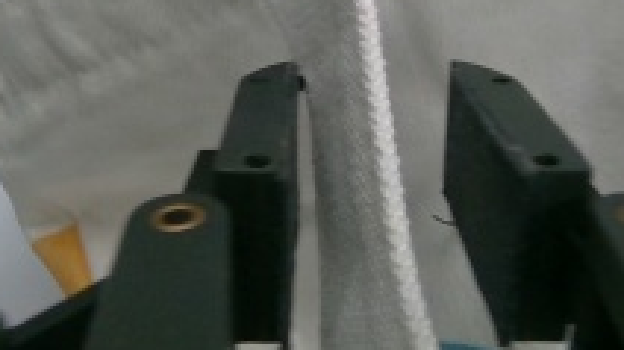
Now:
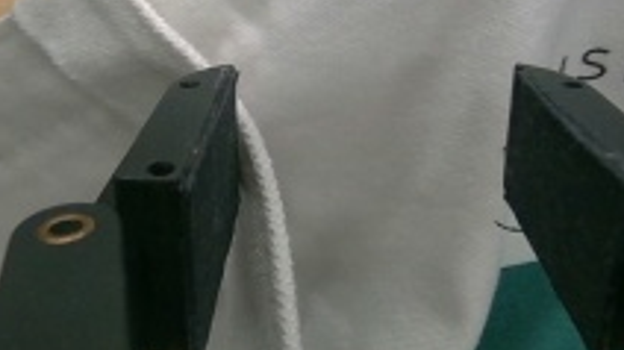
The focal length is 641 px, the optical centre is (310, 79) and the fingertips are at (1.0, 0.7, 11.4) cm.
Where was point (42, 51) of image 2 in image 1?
out of view
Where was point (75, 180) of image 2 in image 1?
[230, 73]
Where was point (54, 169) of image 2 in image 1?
[210, 58]
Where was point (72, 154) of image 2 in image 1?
[232, 42]
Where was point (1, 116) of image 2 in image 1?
out of view
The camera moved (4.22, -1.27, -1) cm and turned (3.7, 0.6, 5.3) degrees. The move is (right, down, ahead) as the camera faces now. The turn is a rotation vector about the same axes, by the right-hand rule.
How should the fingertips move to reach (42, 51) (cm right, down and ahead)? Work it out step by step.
Same point in image 1: out of view, so can't triangulate
Estimated depth ~ 13.6 cm
Right of the camera = (x - centre x) * depth / focal length = (42 - 310) * 13.6 / 641 = -5.7 cm
Down from the camera = (y - centre y) * depth / focal length = (51 - 79) * 13.6 / 641 = -0.6 cm
Offset = (right, down, depth) - fingertips = (-5.7, -0.6, 13.6) - (1.0, 0.7, 11.4) = (-6.7, -1.3, 2.2) cm
Is that point where the fingertips would close? no
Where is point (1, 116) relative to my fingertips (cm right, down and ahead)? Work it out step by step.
Same point in image 1: out of view, so can't triangulate
Estimated depth ~ 15.2 cm
Right of the camera = (x - centre x) * depth / focal length = (1 - 310) * 15.2 / 641 = -7.3 cm
Down from the camera = (y - centre y) * depth / focal length = (116 - 79) * 15.2 / 641 = 0.9 cm
Offset = (right, down, depth) - fingertips = (-7.3, 0.9, 15.2) - (1.0, 0.7, 11.4) = (-8.3, 0.2, 3.8) cm
Is that point where the fingertips would close? no
